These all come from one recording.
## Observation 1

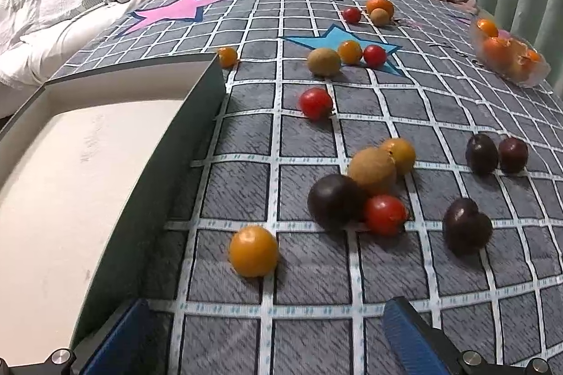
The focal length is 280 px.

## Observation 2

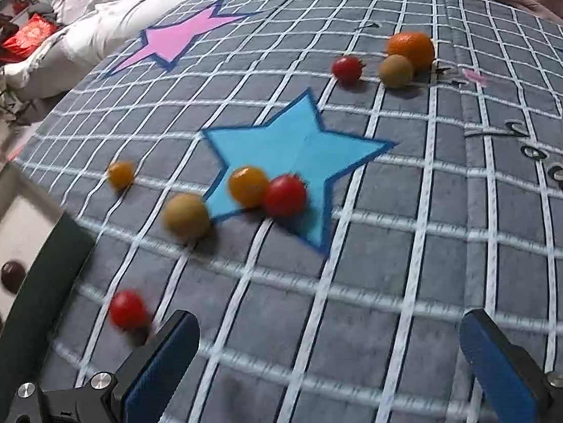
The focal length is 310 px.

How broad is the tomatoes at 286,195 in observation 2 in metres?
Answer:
Around 0.022 meters
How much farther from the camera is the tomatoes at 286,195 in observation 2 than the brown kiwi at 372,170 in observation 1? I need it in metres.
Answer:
0.026 meters
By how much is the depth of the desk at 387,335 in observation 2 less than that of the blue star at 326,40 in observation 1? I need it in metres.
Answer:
0.119 meters
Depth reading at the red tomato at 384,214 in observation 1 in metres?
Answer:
Around 0.119 meters
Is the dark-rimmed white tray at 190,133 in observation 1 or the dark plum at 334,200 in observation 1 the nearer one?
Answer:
The dark plum
